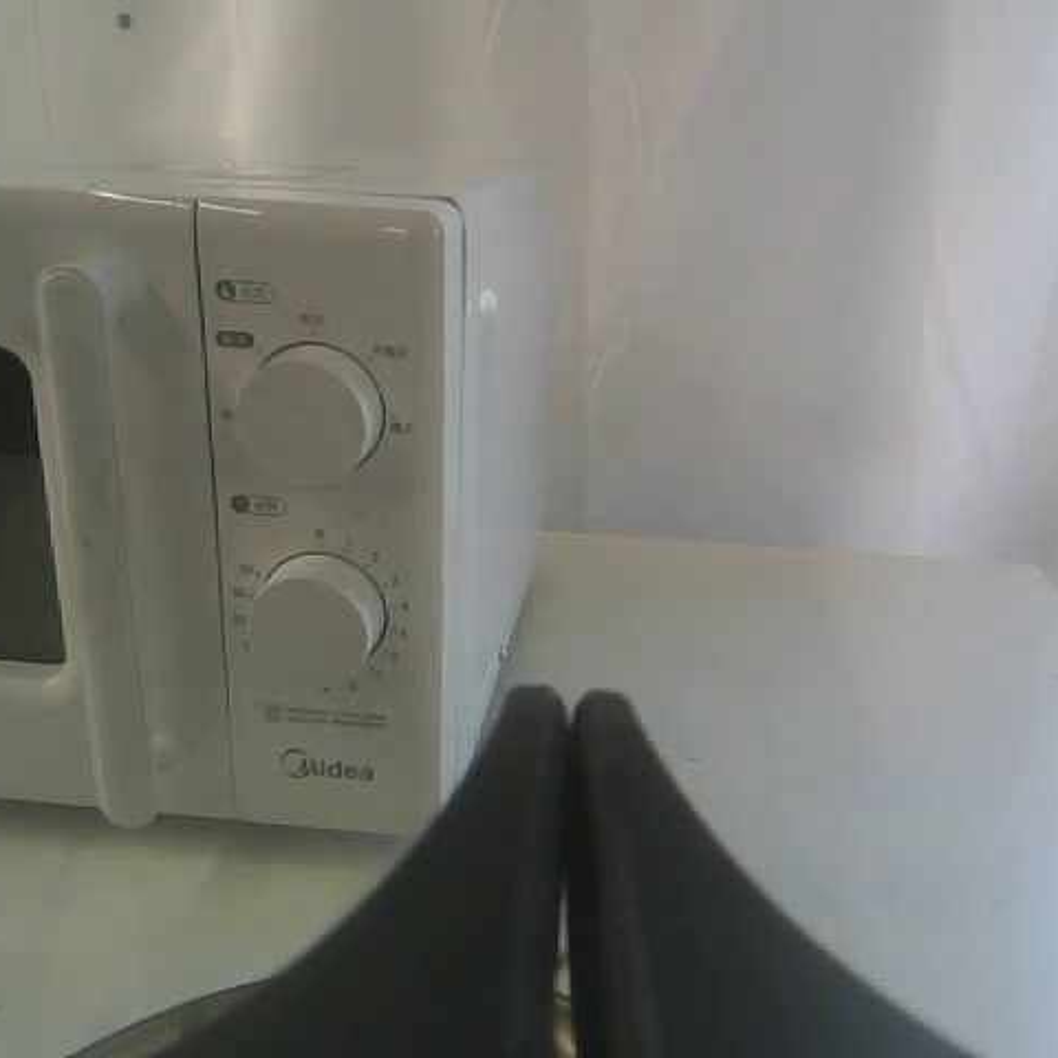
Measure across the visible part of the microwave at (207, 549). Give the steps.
Real span ≈ 19.9 cm
Edges: (207, 186), (207, 814)
Span in the image = 814 − 186 = 628 px
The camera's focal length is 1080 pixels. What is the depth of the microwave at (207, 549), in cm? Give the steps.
Distance = focal length × real span / span in the image = 1080 × 19.9 / 628 = 34.2 cm
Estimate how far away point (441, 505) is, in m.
0.318
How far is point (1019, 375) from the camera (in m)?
0.606
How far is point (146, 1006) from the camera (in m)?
0.301
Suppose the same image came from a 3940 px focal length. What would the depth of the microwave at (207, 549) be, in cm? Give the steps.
Distance = focal length × real span / span in the image = 3940 × 19.9 / 628 = 124.9 cm
